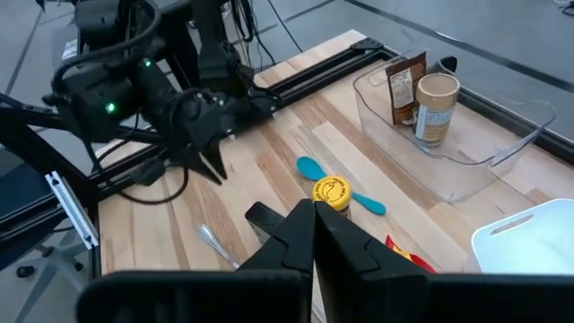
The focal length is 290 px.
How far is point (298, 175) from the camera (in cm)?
53.7
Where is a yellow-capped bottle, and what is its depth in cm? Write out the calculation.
Location: (332, 188)
Edge pixels: (316, 183), (350, 201)
Size in the image = √((350 − 316)² + (201 − 183)²) = 38 px
Real size ≈ 4.9 cm
Depth = focal length × real size / size in the image = 290 × 4.9 / 38 = 37.4 cm
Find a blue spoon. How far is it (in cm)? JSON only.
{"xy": [309, 169], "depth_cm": 52.9}
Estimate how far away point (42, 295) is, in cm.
143.2
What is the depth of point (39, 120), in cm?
46.3
